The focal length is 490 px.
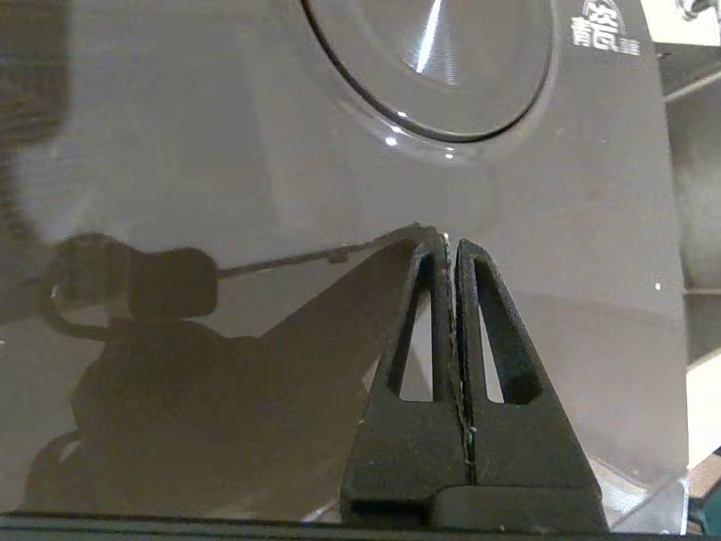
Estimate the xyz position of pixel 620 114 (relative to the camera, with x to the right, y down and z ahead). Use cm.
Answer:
(11.1, -6.7, 19.9)

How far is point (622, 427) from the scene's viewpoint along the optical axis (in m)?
0.20

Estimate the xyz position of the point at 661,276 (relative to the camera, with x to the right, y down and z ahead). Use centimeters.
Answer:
(13.7, 0.3, 21.0)

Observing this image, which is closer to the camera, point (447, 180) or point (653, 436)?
point (447, 180)

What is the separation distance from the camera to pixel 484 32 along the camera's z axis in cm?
16.6

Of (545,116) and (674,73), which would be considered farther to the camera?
(674,73)

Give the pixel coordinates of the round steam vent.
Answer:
[435, 60]

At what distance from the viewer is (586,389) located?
0.19 metres

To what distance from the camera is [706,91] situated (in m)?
0.80

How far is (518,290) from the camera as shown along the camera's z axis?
17.5 centimetres

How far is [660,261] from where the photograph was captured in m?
0.21

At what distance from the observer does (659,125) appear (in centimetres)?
20.9

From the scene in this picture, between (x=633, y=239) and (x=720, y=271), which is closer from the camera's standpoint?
(x=633, y=239)

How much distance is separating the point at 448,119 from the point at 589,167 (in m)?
0.07

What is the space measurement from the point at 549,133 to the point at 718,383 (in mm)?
520

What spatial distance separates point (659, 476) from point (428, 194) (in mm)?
165

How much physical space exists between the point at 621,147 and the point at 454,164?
0.298 feet

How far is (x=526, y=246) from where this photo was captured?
0.580ft
